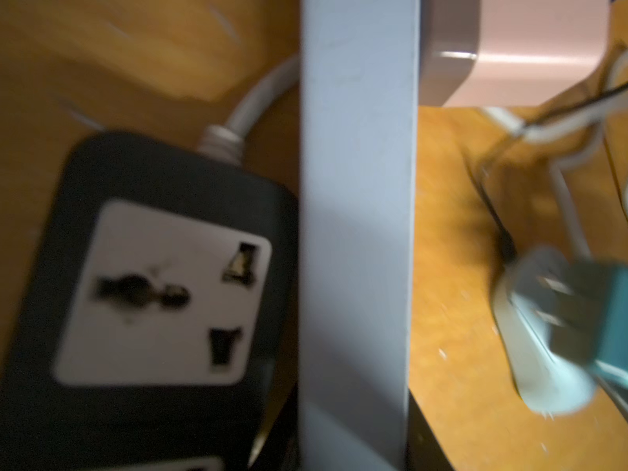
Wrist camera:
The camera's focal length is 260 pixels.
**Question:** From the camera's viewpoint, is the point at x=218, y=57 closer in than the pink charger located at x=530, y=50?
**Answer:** Nope

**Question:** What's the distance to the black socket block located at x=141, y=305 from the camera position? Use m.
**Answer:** About 0.060 meters

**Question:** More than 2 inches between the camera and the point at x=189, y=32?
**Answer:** Yep

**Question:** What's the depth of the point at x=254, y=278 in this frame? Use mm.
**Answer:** About 68 millimeters

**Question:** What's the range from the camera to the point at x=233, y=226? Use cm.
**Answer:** About 6.7 centimeters

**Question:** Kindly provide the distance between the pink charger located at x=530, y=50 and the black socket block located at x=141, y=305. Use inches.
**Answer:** About 4.4 inches

